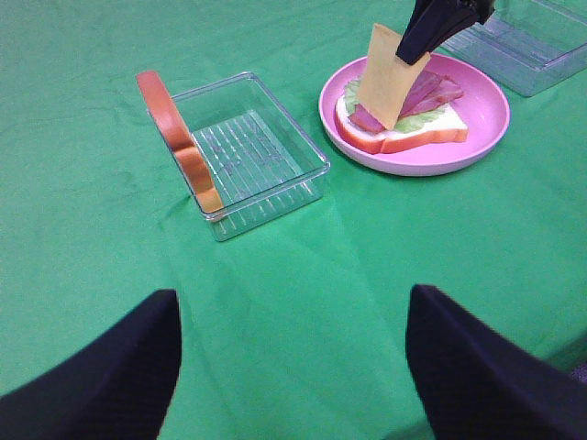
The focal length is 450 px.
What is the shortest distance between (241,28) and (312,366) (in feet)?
1.78

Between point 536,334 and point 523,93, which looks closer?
point 536,334

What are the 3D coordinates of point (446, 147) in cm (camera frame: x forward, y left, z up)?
(50.8, -17.3, 5.9)

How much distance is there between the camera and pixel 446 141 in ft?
1.68

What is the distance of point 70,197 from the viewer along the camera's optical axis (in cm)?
49.4

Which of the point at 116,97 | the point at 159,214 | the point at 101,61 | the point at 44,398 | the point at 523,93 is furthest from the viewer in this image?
the point at 101,61

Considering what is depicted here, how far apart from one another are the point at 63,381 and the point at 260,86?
1.559 ft

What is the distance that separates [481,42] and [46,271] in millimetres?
570

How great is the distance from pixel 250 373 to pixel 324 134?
0.29 metres

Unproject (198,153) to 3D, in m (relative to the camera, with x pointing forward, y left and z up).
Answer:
(0.392, 0.081, 0.040)

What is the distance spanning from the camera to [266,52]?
2.179ft

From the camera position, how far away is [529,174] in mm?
478

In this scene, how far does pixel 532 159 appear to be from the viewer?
0.49 meters

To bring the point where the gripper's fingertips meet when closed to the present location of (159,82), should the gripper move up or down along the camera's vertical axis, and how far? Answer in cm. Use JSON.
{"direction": "up", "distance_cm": 13.2}

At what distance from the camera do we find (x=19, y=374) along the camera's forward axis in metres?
0.37

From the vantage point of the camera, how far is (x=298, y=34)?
2.277ft

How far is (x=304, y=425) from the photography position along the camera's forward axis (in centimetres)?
33.1

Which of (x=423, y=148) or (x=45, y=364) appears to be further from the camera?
(x=423, y=148)

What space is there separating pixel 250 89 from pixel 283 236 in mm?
206

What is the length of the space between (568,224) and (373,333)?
223 mm

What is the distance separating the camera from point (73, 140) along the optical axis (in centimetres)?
55.6

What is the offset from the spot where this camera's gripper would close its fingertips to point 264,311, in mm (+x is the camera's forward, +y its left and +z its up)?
(271, 23, -65)

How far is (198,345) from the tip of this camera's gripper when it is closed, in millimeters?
280

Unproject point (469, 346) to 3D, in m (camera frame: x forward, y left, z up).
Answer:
(0.087, -0.034, -0.028)

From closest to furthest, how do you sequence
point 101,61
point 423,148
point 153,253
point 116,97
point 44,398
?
point 44,398
point 153,253
point 423,148
point 116,97
point 101,61

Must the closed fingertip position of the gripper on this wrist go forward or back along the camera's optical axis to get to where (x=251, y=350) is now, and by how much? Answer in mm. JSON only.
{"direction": "forward", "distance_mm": 248}

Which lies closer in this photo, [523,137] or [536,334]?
[536,334]
